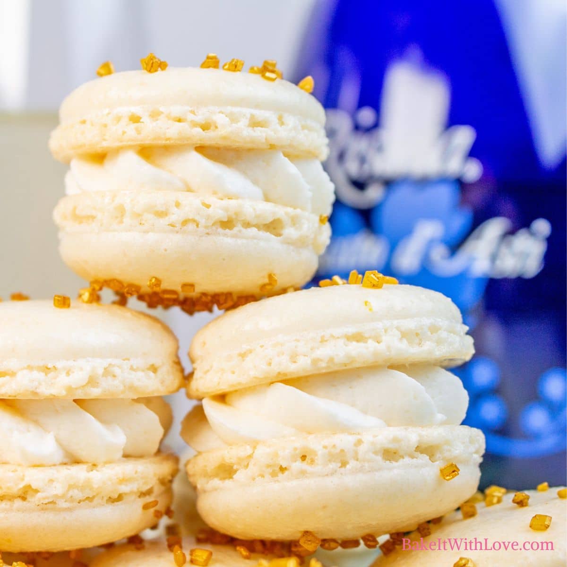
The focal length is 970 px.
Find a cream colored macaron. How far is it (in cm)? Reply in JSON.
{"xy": [331, 414], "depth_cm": 14.4}
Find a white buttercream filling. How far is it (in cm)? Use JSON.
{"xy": [329, 405], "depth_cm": 14.5}
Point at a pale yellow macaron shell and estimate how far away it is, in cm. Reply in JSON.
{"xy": [336, 482], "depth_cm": 14.1}
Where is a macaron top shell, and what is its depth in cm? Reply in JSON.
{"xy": [327, 337], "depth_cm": 14.4}
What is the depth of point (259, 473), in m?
0.146
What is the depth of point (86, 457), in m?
0.150
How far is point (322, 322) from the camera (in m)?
0.145
